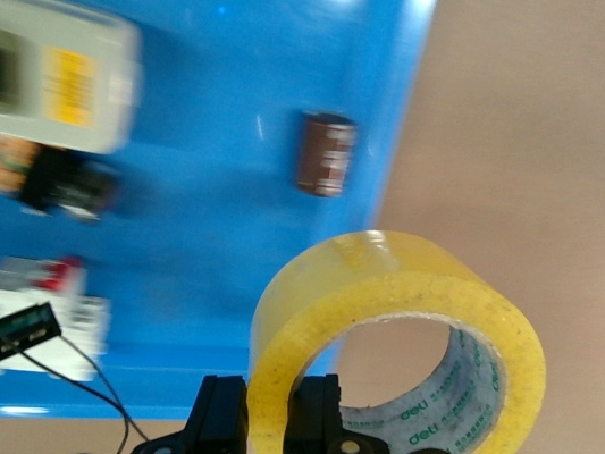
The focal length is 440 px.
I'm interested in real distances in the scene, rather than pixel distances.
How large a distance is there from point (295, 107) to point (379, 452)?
19.8 centimetres

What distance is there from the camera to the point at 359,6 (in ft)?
0.77

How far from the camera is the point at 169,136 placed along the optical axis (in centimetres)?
25.3

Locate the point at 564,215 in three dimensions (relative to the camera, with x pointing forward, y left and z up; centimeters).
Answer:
(32.0, -19.0, 0.9)

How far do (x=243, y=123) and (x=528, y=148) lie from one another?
18.6 centimetres

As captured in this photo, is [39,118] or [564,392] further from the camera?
[564,392]

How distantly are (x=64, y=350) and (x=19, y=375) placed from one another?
6.2cm

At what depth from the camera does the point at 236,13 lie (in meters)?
0.23

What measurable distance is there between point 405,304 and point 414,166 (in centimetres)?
18.2

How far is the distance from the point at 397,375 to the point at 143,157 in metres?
0.27

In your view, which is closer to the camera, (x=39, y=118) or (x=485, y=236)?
(x=39, y=118)

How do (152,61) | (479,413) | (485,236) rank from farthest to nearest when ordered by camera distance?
1. (485,236)
2. (152,61)
3. (479,413)

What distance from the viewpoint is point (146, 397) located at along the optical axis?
0.31m

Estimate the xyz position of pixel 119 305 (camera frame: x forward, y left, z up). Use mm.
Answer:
(300, 127, -55)

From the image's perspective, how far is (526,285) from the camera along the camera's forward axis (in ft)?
1.14

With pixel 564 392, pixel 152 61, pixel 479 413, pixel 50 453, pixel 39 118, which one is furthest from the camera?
pixel 564 392

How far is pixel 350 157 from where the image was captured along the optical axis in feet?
0.82

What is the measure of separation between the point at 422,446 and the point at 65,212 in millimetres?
234

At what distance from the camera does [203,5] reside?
0.23m

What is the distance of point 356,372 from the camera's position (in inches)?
14.40

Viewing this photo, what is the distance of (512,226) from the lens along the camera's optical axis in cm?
31.9

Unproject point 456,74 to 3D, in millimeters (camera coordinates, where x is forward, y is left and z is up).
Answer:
(263, -91, 89)
